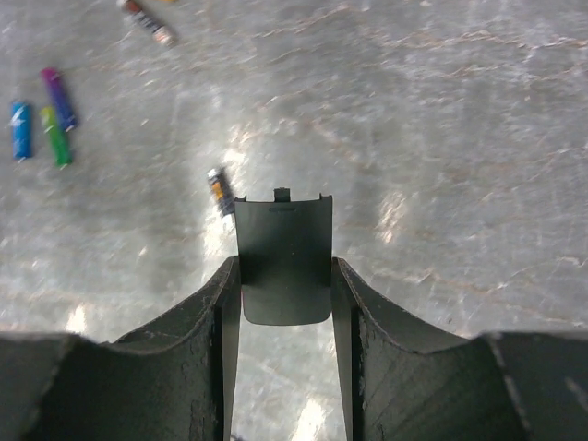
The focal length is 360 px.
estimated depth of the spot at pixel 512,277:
23 cm
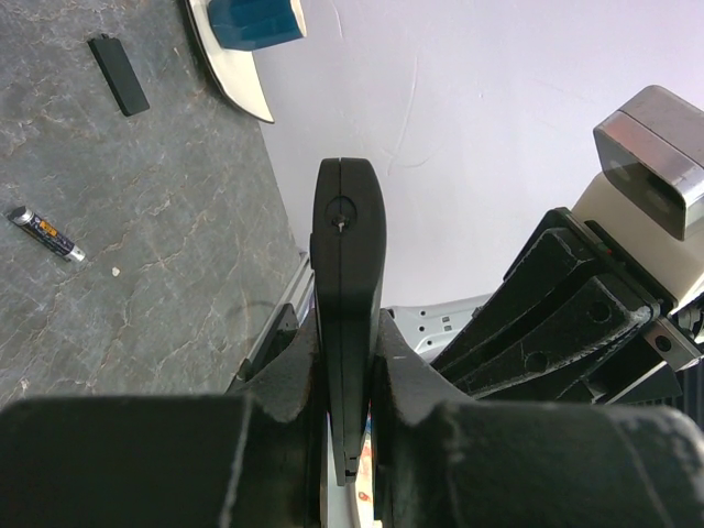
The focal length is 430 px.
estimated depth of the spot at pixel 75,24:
31 cm
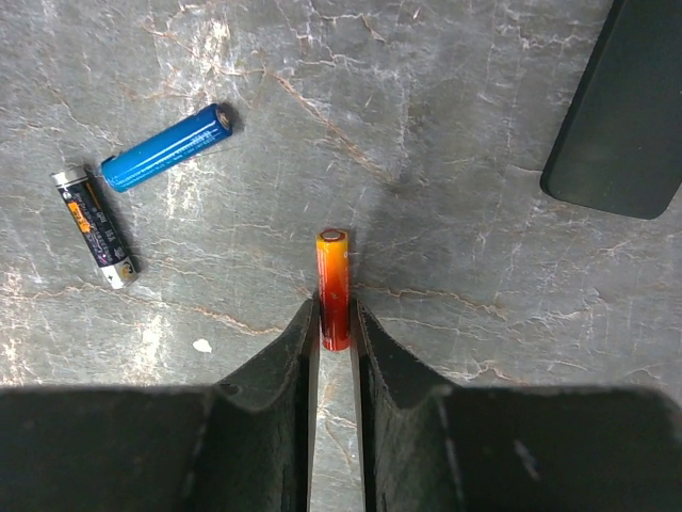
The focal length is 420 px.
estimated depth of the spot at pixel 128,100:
13 cm
